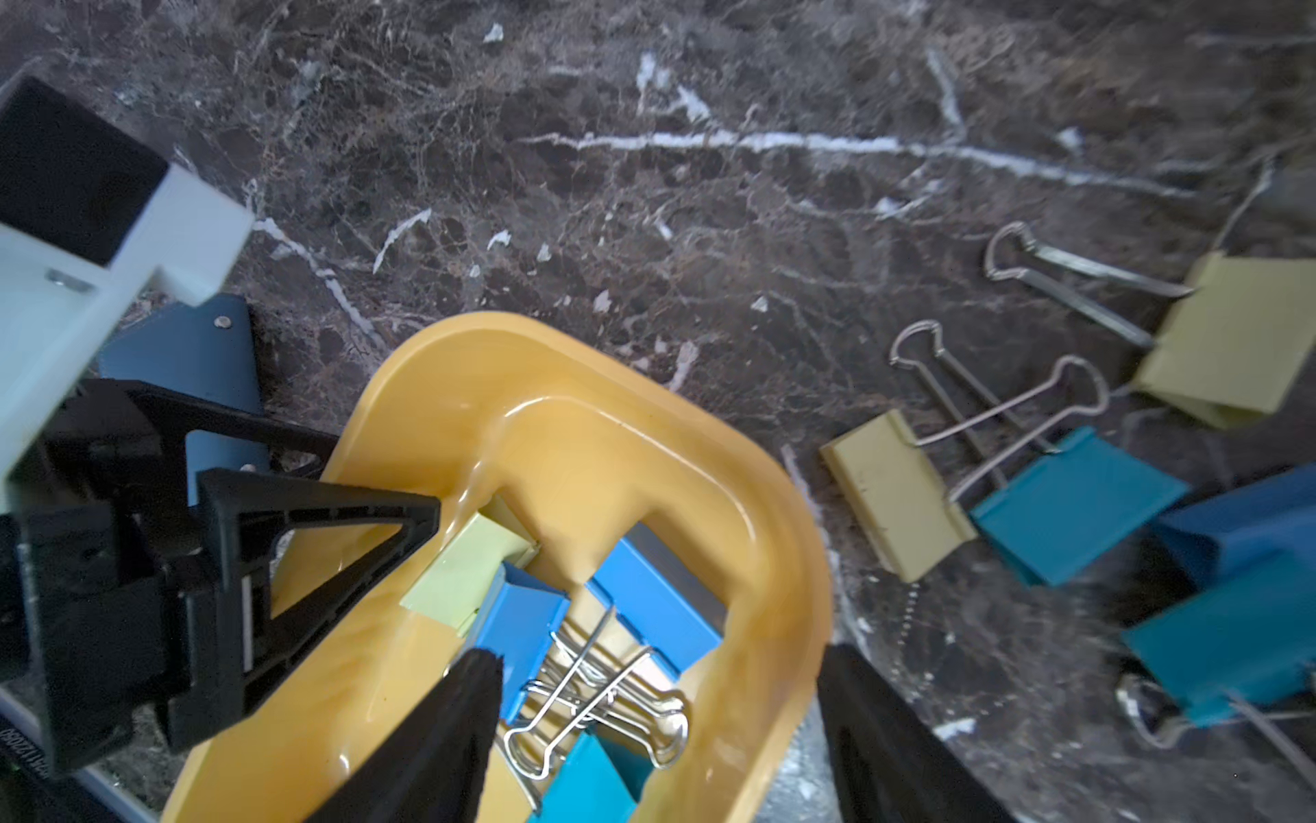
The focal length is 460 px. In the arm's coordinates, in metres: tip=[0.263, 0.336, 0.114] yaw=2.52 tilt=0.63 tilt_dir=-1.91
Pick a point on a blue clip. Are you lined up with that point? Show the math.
Blue clip: pixel (669, 610)
Going straight down, the gripper lands at: (700, 583)
Offset right in the image ≈ -0.011 m
Offset up in the image ≈ -0.008 m
Image right, in the arm's axes = (cos(yaw), sin(yaw)) = (cos(2.52), sin(2.52)) = (-0.813, 0.582)
Image up, in the arm's axes = (-sin(yaw), cos(yaw)) = (-0.582, -0.813)
Move = offset right * image right + offset up * image up = -0.011 * (-0.813, 0.582) + (-0.008) * (-0.582, -0.813) = (0.014, 0.000) m
New position = tip + move = (0.263, 0.336) + (0.014, 0.000) = (0.277, 0.336) m
Distance to move = sqrt(0.014^2 + 0.000^2) = 0.014 m
Lined up (within 0.02 m)? 0.014 < 0.02, so yes
